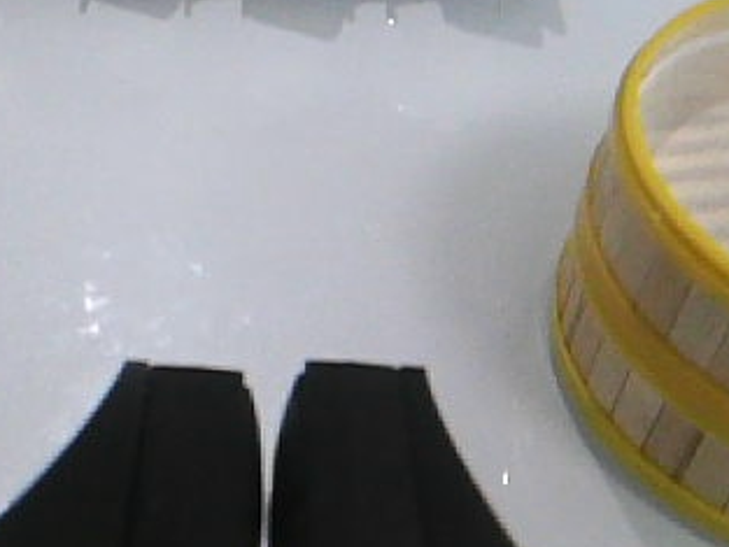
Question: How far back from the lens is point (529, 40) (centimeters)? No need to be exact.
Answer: 67

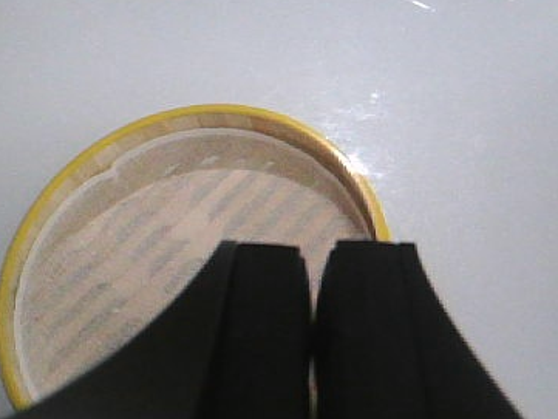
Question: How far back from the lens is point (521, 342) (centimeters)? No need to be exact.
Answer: 44

